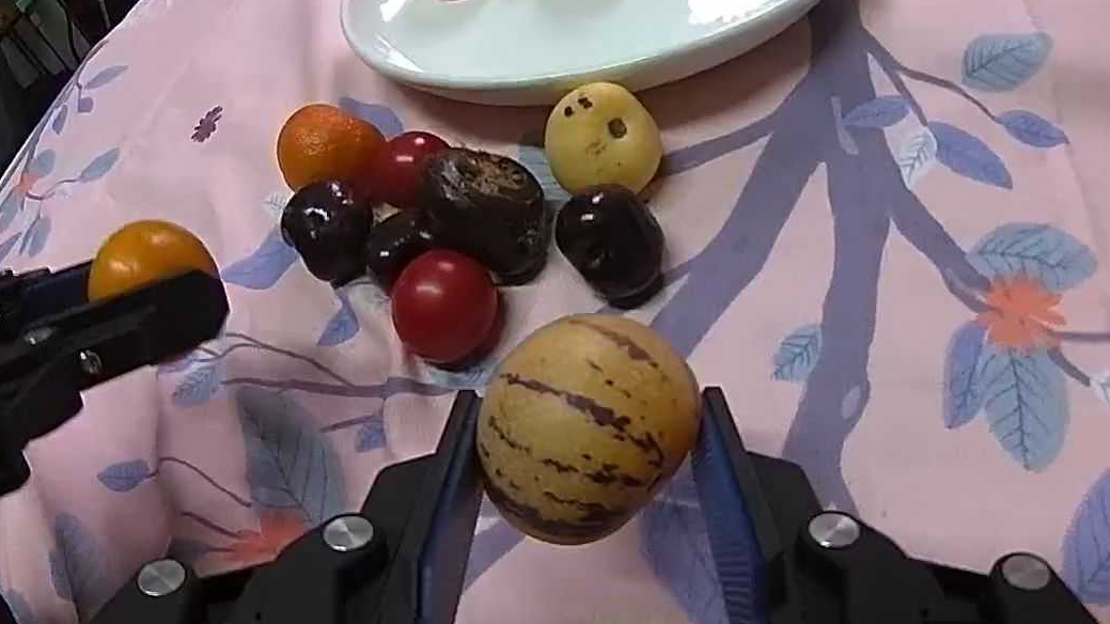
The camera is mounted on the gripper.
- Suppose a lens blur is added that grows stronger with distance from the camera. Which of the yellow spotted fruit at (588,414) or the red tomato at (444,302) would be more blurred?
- the red tomato
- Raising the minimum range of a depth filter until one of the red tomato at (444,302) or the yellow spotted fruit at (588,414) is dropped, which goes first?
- the yellow spotted fruit
